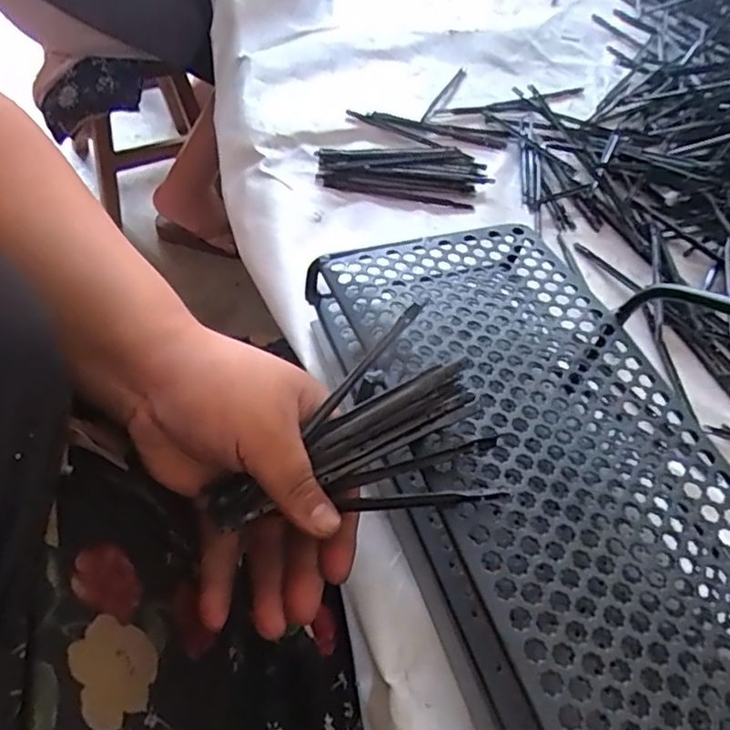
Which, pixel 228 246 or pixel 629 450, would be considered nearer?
pixel 629 450

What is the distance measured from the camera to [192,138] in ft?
3.57

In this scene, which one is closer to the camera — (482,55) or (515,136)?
(515,136)

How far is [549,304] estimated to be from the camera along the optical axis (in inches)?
13.90

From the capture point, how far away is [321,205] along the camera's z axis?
1.705 feet

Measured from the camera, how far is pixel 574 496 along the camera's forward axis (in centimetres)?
27.3

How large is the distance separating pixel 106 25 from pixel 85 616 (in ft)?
2.90

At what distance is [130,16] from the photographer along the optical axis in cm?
87.8

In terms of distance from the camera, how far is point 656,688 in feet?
0.74

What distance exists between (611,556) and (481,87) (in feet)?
1.82

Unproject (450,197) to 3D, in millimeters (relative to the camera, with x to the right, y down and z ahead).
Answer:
(75, -146, 534)

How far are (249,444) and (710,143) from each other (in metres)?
0.53

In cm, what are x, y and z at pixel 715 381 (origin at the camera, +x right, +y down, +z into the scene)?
(24.7, 1.2, 42.8)

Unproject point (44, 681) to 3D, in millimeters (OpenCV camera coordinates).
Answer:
(-114, 113, 217)

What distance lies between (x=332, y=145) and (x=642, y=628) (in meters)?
0.47

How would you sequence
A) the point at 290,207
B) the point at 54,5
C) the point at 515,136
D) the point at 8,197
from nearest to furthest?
the point at 8,197, the point at 290,207, the point at 515,136, the point at 54,5

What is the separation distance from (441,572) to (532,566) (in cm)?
5.3

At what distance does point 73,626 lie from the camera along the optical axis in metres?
0.24

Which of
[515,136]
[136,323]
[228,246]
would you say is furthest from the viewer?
[228,246]

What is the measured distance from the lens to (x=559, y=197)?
21.32 inches

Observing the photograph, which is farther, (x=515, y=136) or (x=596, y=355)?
(x=515, y=136)

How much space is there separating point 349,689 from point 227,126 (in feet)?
1.66

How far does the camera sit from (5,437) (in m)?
0.20
